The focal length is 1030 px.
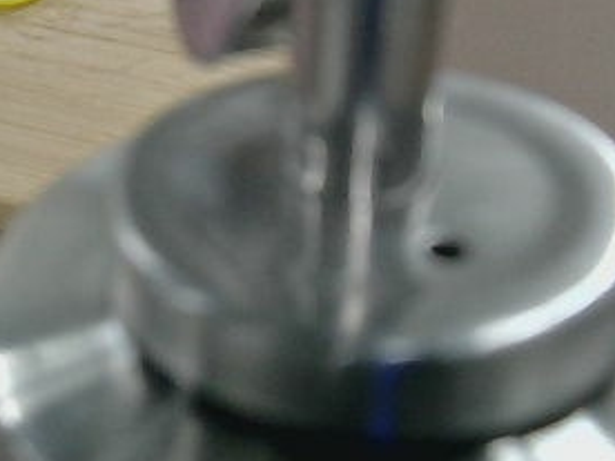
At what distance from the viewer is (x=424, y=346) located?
0.120 metres

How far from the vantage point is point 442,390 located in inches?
4.76

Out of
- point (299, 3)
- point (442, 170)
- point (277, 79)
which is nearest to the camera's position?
point (299, 3)

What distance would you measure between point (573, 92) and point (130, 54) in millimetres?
191

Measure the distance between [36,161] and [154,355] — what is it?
0.895 feet

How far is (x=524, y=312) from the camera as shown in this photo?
0.123m

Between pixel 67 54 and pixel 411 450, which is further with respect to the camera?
pixel 67 54

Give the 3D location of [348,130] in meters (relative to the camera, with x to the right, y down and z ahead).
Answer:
(0.005, -0.012, 0.126)

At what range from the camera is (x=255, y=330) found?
12.2 cm

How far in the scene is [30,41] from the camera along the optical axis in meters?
0.443

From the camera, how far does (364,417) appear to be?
12.2 centimetres

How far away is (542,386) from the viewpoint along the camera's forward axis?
125 mm

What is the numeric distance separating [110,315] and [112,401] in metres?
0.014

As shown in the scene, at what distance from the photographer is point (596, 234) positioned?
0.135 meters

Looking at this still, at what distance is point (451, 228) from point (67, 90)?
12.29 inches

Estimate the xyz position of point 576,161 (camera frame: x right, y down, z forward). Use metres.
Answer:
(0.038, -0.010, 0.150)

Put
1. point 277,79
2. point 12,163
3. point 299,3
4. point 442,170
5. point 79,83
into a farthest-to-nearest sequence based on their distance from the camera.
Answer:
point 79,83
point 12,163
point 277,79
point 442,170
point 299,3

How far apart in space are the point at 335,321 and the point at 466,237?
0.075ft

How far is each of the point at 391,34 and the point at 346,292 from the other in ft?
0.102

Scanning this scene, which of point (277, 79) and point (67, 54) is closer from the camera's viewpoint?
point (277, 79)

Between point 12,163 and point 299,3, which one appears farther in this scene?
point 12,163

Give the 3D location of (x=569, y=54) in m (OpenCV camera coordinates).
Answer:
(0.117, -0.079, 0.476)

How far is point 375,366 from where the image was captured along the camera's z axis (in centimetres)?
11.9
